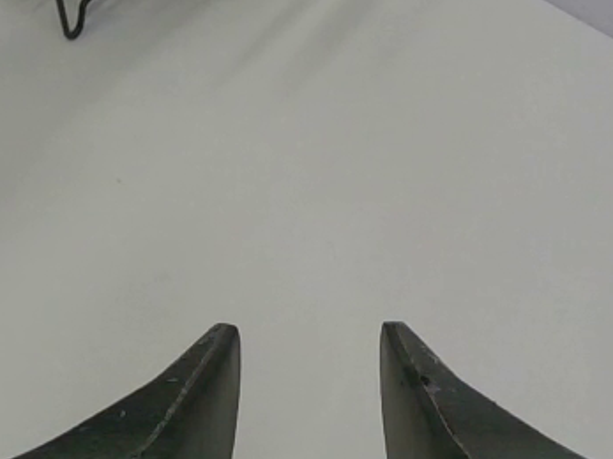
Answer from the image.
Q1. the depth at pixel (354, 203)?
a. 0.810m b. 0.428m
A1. b. 0.428m

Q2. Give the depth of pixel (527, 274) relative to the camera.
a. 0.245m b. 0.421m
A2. b. 0.421m

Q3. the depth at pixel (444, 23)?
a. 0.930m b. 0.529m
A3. b. 0.529m

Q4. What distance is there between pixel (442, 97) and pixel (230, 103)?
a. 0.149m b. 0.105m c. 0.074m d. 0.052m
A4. a. 0.149m

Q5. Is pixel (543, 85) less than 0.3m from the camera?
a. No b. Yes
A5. a. No

